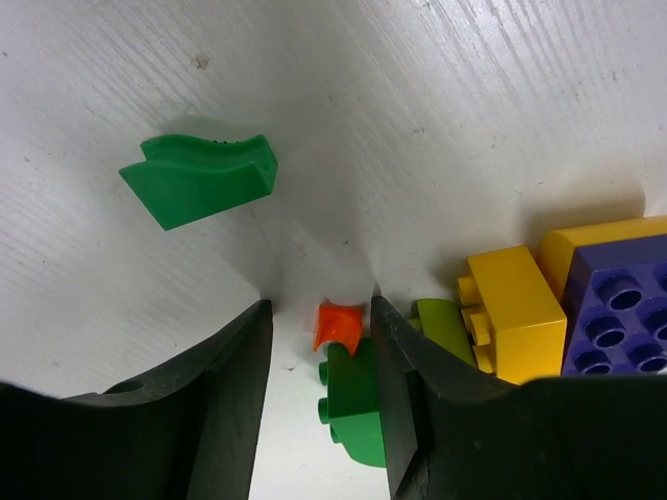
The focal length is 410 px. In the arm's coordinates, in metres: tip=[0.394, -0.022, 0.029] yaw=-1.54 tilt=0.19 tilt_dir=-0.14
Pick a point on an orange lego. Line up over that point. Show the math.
Orange lego: at (339, 322)
Going straight down, the gripper lands at: (321, 306)
Offset right in the image ≈ 0.006 m
Offset up in the image ≈ -0.002 m
Image right, in the arm's axes = (cos(yaw), sin(yaw)) = (cos(-1.54), sin(-1.54)) = (0.031, -1.000)
Image up, in the arm's axes = (-sin(yaw), cos(yaw)) = (1.000, 0.031)
Move = offset right * image right + offset up * image up = 0.006 * (0.031, -1.000) + (-0.002) * (1.000, 0.031) = (-0.002, -0.006) m
Target = tip + move = (0.394, -0.022) + (-0.002, -0.006) = (0.392, -0.028) m
Distance to move = sqrt((-0.002)^2 + (-0.006)^2) = 0.006 m
Lined up to begin with (within 0.02 m)? 0.006 < 0.02, so yes
